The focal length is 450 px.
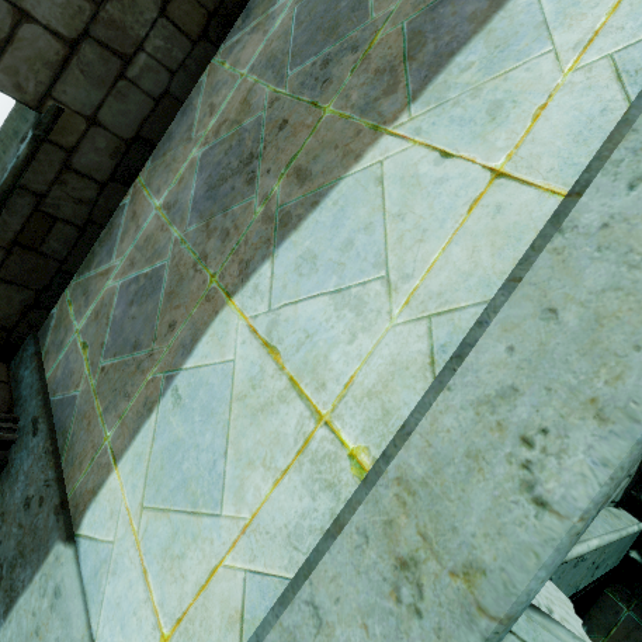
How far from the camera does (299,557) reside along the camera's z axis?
174cm

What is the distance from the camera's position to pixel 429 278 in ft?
5.57

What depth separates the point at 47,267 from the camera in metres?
3.94

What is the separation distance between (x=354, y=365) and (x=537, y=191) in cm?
94

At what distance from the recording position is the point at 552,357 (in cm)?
126

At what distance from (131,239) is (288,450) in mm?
2437

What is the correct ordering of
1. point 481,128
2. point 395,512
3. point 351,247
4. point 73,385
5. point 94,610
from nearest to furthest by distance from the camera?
point 395,512
point 481,128
point 351,247
point 94,610
point 73,385

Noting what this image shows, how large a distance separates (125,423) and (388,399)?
1.81 metres

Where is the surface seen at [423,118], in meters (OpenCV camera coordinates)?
(0.47, -0.93, 1.94)

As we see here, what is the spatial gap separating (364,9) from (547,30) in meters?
1.27

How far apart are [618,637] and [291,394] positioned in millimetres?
5611

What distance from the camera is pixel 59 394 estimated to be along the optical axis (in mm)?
3499

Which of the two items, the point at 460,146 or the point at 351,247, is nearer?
the point at 460,146

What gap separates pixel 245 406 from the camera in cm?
216

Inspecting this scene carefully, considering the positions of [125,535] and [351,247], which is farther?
[125,535]

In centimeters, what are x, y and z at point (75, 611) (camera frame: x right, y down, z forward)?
(-121, 142, 246)

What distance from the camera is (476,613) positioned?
1.24m

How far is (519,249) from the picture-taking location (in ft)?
4.91

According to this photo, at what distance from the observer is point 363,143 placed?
84.8 inches

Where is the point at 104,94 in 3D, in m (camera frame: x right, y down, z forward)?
(-1.69, -1.79, 3.44)

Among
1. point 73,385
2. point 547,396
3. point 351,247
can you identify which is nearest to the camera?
point 547,396

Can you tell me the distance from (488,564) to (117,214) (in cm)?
381

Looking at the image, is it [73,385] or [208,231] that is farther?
[73,385]
